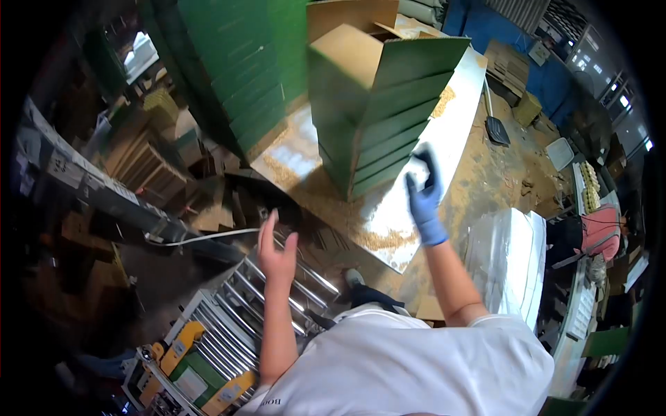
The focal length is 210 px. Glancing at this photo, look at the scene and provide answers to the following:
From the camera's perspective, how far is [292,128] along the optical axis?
0.94 meters

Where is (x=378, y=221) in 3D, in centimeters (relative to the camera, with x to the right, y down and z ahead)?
(16.5, 7.4, 78.4)

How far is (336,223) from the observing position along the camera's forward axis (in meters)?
0.77

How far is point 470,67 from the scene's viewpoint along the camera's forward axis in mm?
1427

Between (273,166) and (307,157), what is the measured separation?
15.0cm

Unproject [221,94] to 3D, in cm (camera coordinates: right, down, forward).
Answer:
(-32.4, -31.0, 49.2)

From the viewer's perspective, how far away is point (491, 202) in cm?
173.1

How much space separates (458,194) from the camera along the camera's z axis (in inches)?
67.56

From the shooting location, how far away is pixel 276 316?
0.38 metres

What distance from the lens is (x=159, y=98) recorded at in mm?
1527

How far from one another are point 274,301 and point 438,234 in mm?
351

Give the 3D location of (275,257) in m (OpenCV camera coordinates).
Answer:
(-0.111, 0.105, 0.382)

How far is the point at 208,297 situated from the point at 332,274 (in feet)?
2.84

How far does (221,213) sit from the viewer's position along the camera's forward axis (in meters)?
0.97

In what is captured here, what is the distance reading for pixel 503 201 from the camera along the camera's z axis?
1729 mm

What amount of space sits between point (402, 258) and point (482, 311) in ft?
1.43
